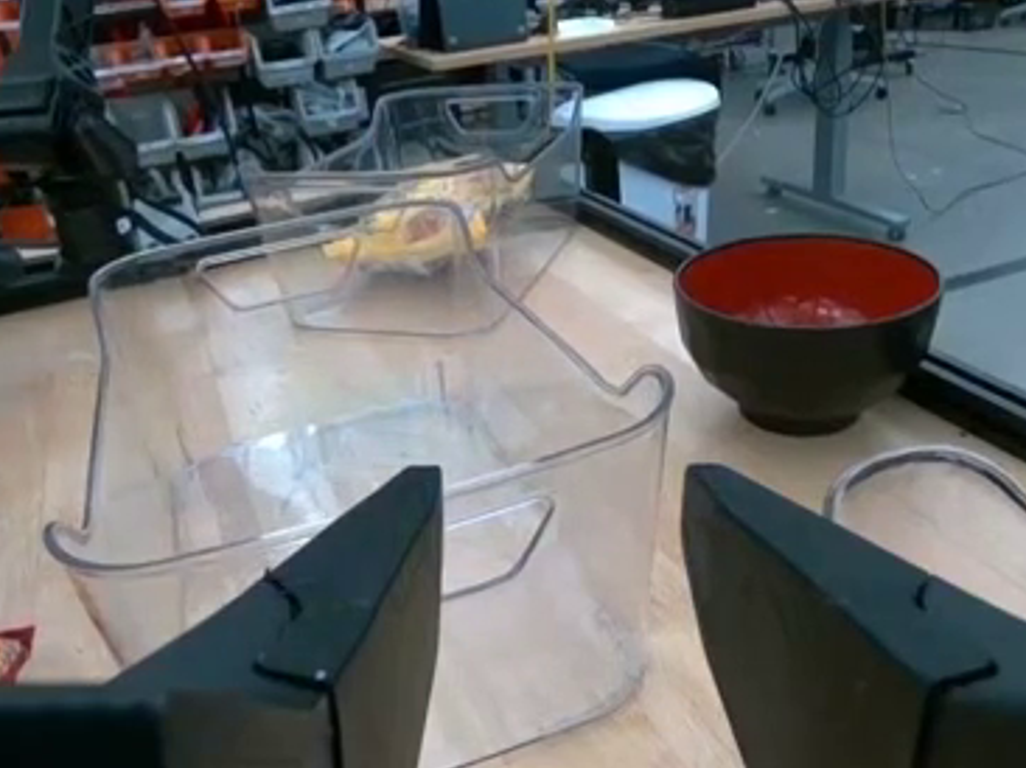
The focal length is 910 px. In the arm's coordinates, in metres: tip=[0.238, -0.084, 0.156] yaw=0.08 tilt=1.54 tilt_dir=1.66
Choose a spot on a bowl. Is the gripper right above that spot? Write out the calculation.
Bowl: pixel (800, 340)
Where the gripper would land: below the image
Offset right in the image: about 0.110 m
Offset up in the image: about 0.246 m
Image right, in the arm's axes = (cos(yaw), sin(yaw)) = (cos(0.08), sin(0.08)) = (0.997, 0.080)
Image up, in the arm's axes = (-sin(yaw), cos(yaw)) = (-0.080, 0.997)
Move = offset right * image right + offset up * image up = 0.110 * (0.997, 0.080) + 0.246 * (-0.080, 0.997) = (0.090, 0.254) m
Target = tip + move = (0.238, -0.084) + (0.090, 0.254) = (0.328, 0.170) m
Distance to move = sqrt(0.090^2 + 0.254^2) = 0.269 m
Lined up (within 0.02 m)? 0.269 >= 0.02, so no
